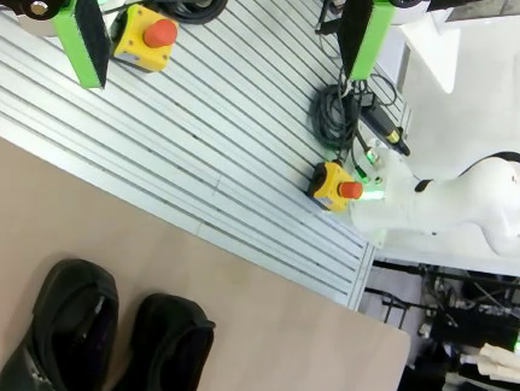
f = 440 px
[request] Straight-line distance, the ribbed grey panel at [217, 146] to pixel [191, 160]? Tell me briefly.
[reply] I'd say 6.1 cm.
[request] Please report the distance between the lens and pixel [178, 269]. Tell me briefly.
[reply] It's roughly 54.7 cm from the lens.
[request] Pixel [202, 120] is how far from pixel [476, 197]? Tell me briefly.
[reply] It's about 51.3 cm.
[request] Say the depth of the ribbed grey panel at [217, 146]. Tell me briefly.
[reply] I'd say 75.2 cm.
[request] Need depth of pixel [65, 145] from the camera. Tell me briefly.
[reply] 57.1 cm, roughly.
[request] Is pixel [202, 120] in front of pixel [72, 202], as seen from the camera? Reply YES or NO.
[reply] NO
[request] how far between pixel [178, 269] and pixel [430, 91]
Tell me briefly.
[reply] roughly 199.1 cm
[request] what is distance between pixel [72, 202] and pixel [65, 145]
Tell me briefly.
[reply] I'd say 15.7 cm.
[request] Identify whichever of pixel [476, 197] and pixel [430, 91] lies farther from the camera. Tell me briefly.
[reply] It's pixel [430, 91].
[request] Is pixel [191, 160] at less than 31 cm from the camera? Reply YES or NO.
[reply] NO
